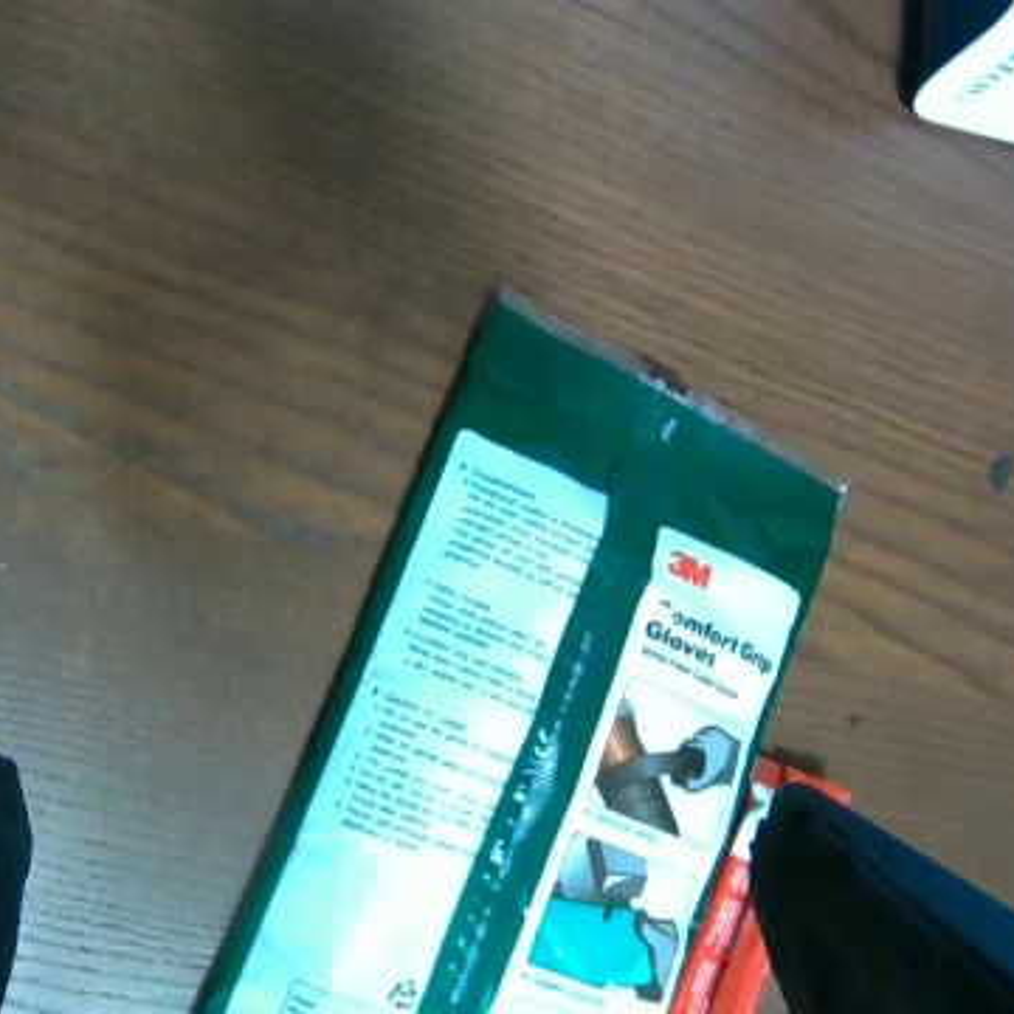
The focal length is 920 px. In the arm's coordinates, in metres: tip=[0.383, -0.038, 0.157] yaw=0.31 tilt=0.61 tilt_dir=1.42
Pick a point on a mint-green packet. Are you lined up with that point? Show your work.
Mint-green packet: pixel (499, 843)
Spot straight below the gripper: (202, 674)
Gap right in the image ≈ 0.082 m
Gap up in the image ≈ -0.047 m
Image right, in the arm's axes = (cos(yaw), sin(yaw)) = (cos(0.31), sin(0.31)) = (0.952, 0.305)
Image up, in the arm's axes = (-sin(yaw), cos(yaw)) = (-0.305, 0.952)
Move = gap right * image right + gap up * image up = 0.082 * (0.952, 0.305) + (-0.047) * (-0.305, 0.952) = (0.092, -0.020) m
Target = tip + move = (0.383, -0.038) + (0.092, -0.020) = (0.475, -0.058) m
Length of the move = sqrt(0.092^2 + (-0.020)^2) = 0.094 m
Lined up (within 0.02 m)? 0.094 >= 0.02, so no
